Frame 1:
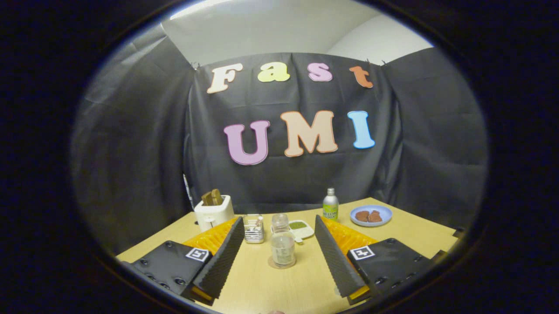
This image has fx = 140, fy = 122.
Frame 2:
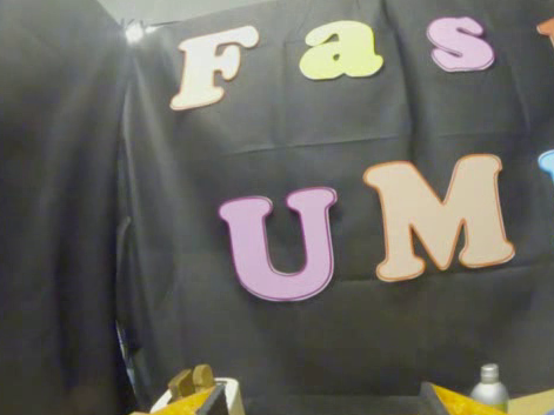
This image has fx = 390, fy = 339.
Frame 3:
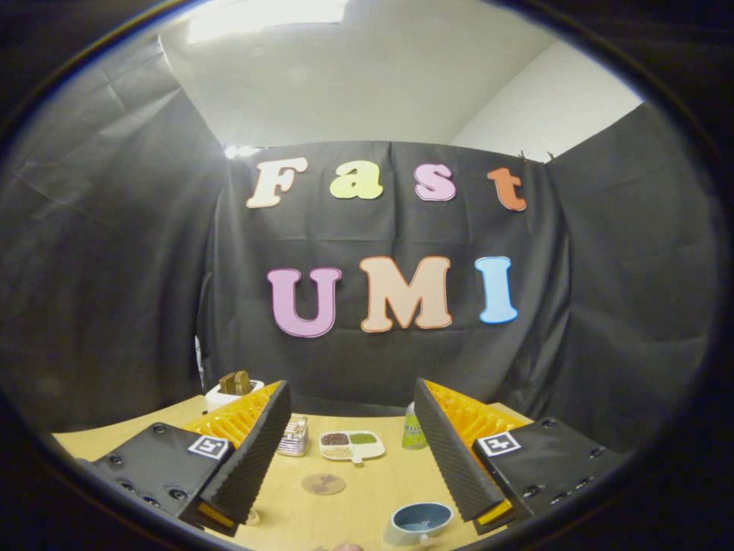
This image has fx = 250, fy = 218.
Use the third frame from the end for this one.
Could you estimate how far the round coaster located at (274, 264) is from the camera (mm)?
roughly 293 millimetres
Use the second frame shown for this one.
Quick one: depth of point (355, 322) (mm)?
roughly 826 millimetres
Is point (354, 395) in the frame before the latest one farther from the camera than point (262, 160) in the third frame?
no
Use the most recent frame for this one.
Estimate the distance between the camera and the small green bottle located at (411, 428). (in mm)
roughly 469 millimetres
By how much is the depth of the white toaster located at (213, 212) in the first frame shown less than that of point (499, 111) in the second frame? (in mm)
468 millimetres
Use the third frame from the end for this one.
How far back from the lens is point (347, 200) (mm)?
roughly 829 millimetres
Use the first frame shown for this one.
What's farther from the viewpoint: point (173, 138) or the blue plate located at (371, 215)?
point (173, 138)
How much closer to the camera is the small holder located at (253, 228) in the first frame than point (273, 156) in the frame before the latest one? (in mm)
550 millimetres
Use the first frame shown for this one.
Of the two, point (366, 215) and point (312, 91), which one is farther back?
point (312, 91)
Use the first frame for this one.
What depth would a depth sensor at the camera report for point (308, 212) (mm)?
roughly 683 millimetres
